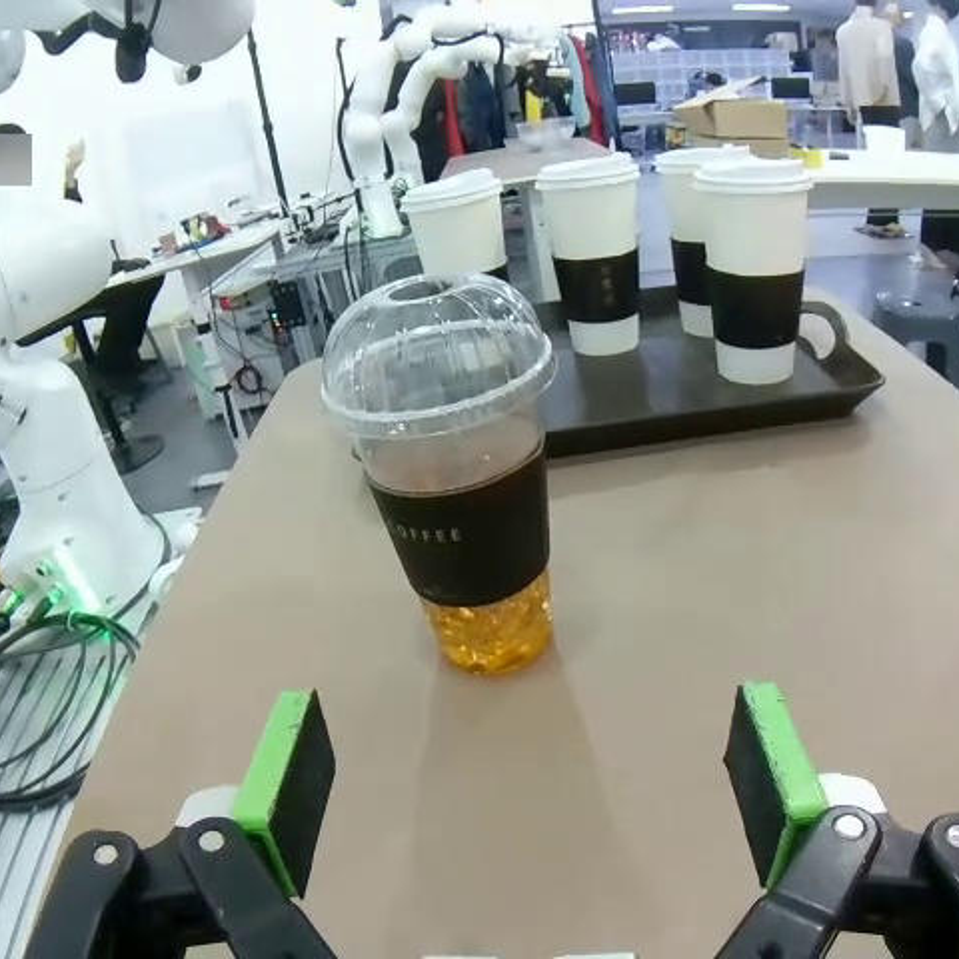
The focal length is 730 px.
**Question:** distance from camera to the white cup located at (588, 194)? Use a full sentence.
**Answer:** The depth at the white cup located at (588, 194) is 55.0 cm.

**Question:** Find the true width of the white cup located at (588, 194). Use a full sentence.
**Answer:** A gripper closing on the white cup located at (588, 194) needs an opening of about 7.0 cm.

